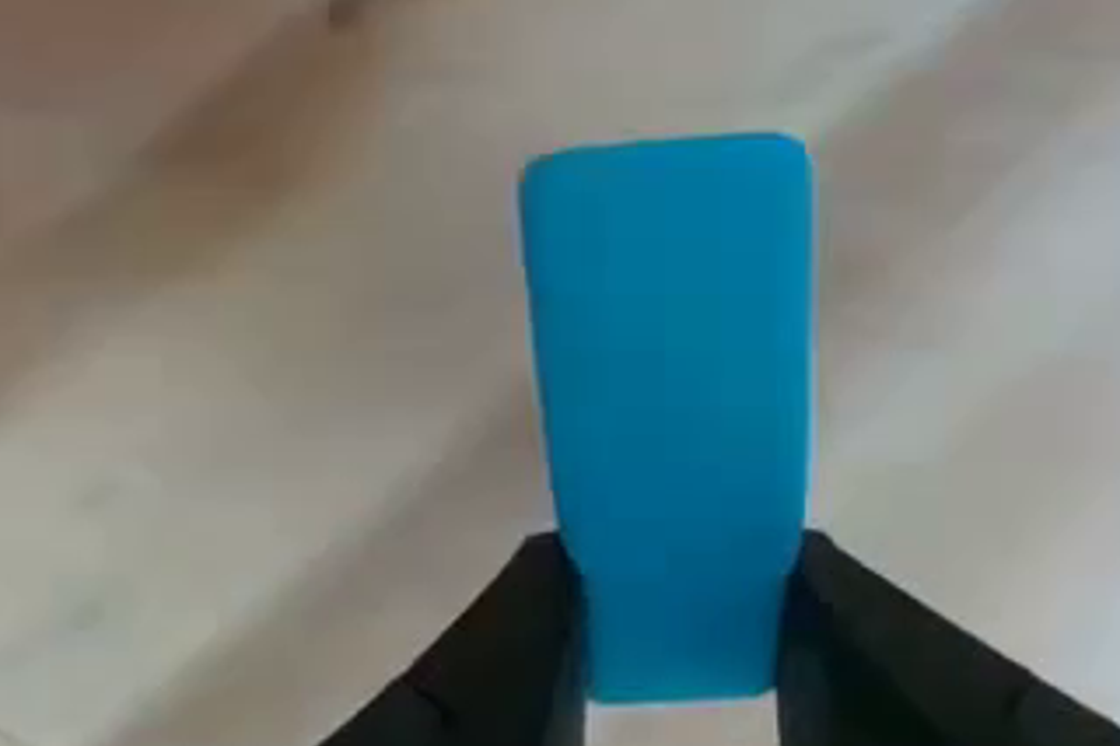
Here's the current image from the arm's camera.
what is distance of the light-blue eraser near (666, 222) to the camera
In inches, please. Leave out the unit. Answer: 3.3
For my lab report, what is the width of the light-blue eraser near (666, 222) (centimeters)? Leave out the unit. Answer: 2.1
